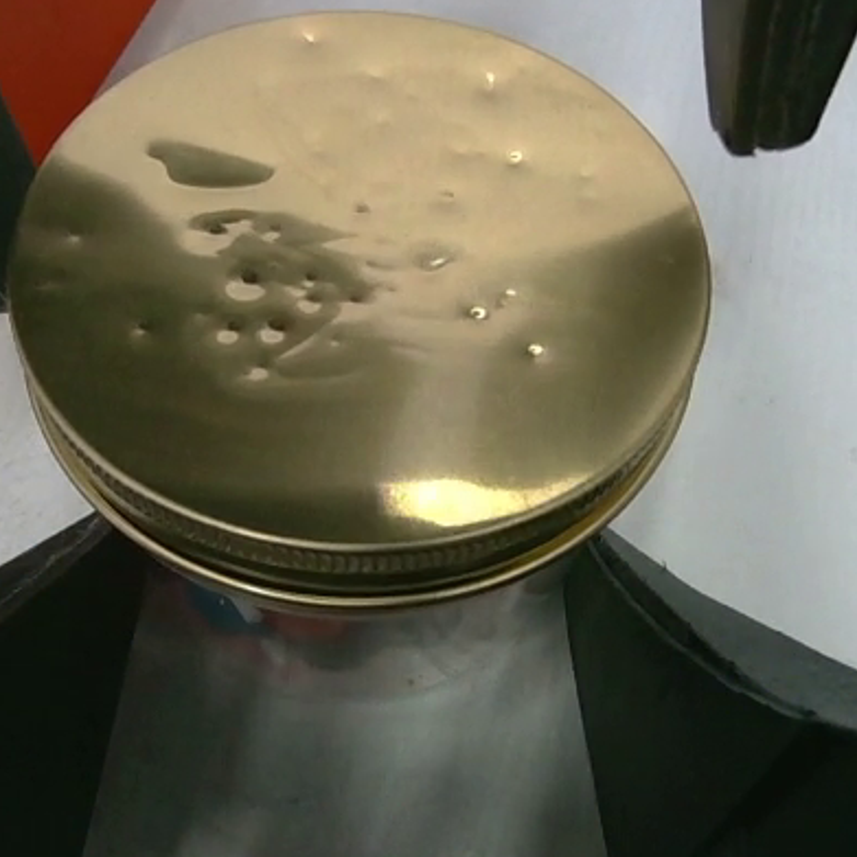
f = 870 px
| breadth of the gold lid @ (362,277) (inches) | 3.0 |
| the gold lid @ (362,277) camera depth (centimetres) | 9.6 |
